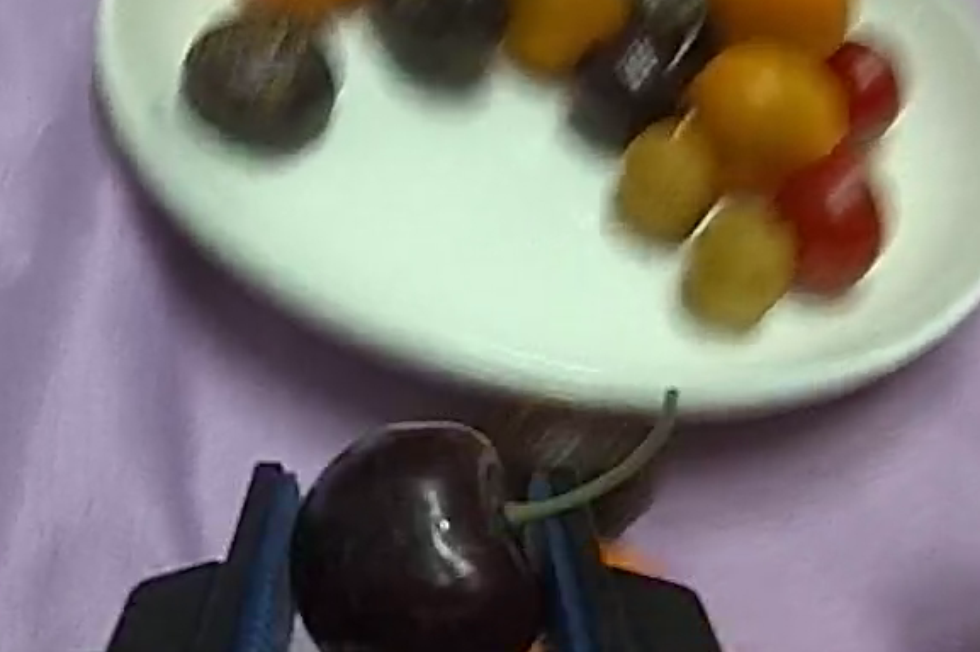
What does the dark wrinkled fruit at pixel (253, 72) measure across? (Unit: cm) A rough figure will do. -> 4 centimeters
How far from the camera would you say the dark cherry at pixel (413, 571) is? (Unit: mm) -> 102 millimeters
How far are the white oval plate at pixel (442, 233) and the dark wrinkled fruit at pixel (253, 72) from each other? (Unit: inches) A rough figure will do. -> 2 inches
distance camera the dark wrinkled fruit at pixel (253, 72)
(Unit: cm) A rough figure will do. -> 25 centimeters
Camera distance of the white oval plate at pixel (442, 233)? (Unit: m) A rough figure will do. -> 0.25 meters
